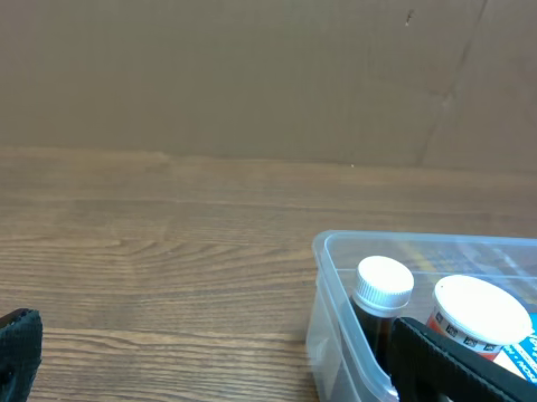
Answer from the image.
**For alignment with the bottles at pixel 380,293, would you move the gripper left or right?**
Right.

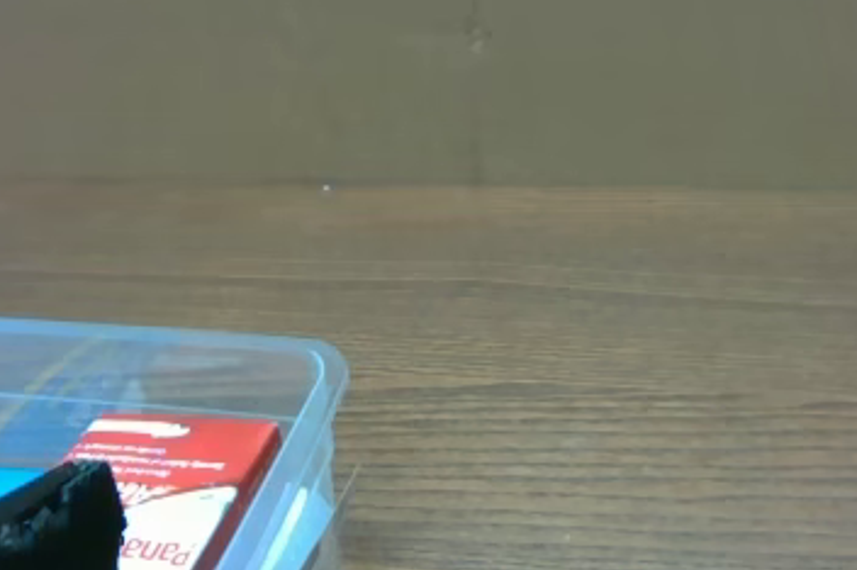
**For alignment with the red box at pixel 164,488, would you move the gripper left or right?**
Left.

